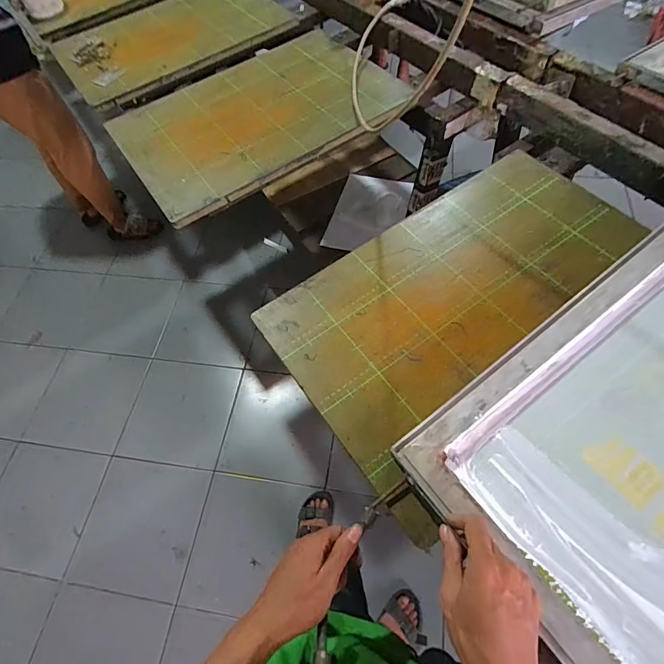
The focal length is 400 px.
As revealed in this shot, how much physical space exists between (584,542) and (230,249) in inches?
78.09

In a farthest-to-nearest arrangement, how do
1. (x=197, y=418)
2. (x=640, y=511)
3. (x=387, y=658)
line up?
(x=197, y=418), (x=387, y=658), (x=640, y=511)

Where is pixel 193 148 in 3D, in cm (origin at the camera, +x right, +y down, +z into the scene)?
(-31.0, -40.8, 88.2)

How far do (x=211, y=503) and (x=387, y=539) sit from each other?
0.644 meters

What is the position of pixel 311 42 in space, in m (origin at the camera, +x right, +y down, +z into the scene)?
(-0.055, -0.786, 1.075)

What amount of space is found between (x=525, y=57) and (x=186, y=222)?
0.866 m

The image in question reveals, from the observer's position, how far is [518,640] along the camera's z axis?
1.093 feet

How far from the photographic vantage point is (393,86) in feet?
3.146

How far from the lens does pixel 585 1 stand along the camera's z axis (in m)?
0.979

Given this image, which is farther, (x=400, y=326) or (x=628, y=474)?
(x=400, y=326)

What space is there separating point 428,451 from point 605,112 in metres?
0.863

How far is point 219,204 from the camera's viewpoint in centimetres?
79.9

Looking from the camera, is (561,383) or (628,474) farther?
(561,383)

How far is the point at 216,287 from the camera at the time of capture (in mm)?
2033

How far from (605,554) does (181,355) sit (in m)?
1.790

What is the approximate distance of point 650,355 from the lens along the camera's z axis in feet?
1.689

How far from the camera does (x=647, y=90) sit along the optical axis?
0.793 metres

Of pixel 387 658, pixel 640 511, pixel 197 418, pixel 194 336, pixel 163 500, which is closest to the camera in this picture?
pixel 640 511

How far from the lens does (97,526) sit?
143.2 cm

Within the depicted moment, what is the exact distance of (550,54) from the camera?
88.7cm

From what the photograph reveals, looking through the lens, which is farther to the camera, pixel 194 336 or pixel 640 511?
pixel 194 336

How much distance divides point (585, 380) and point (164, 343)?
1.795m

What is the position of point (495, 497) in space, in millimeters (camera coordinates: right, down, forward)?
(193, 196, 469)
